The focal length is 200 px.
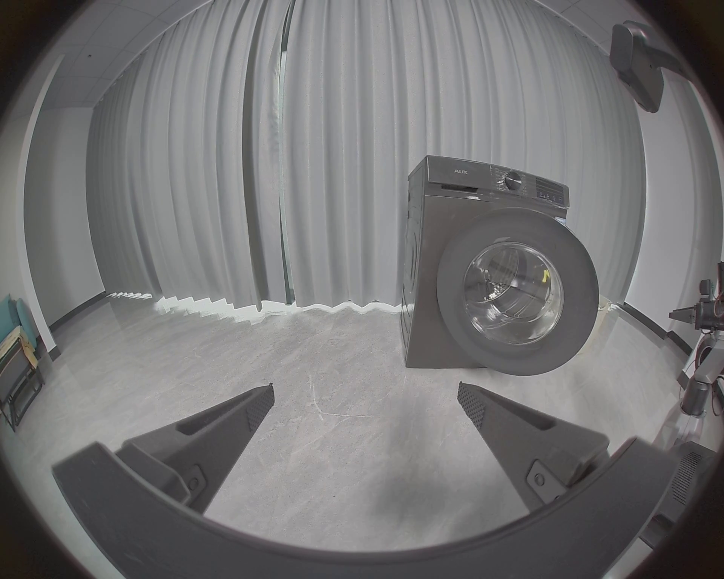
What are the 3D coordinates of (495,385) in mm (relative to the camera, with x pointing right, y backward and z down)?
(589, -699, 421)

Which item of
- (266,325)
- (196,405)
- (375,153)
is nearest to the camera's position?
(196,405)

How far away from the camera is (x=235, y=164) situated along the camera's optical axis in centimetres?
84.6

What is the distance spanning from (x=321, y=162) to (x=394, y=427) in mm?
1294

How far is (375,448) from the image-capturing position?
51.2 centimetres

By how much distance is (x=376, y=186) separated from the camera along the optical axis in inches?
40.39

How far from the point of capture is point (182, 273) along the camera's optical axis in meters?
1.194

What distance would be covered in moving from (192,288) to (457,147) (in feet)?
6.767

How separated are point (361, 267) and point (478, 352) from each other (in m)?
0.839

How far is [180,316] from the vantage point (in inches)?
47.60

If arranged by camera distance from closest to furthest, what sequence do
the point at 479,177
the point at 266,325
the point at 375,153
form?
the point at 479,177 < the point at 375,153 < the point at 266,325

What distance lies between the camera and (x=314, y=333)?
109.3 centimetres

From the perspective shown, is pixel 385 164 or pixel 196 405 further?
pixel 385 164

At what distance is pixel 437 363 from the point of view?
2.623ft

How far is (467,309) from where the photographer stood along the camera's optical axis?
24.03 inches

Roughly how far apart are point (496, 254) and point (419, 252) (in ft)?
0.923

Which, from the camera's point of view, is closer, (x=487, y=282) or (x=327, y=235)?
(x=487, y=282)

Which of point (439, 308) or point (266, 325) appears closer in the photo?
point (439, 308)

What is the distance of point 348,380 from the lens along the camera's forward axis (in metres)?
0.784

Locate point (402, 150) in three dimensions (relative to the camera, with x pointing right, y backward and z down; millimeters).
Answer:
(230, -924, -761)

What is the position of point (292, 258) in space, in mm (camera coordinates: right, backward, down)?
(-439, -1199, -194)

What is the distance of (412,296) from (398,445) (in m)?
0.536

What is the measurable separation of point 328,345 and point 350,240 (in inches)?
24.66
